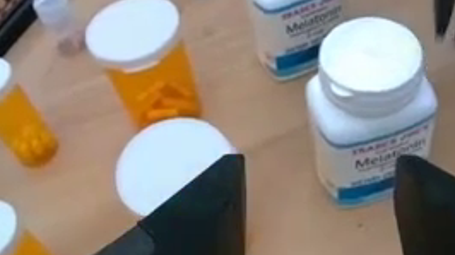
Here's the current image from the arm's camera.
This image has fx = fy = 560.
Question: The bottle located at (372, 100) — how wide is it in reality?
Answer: 2.0 in

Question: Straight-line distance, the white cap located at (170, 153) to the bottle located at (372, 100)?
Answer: 3.1 in

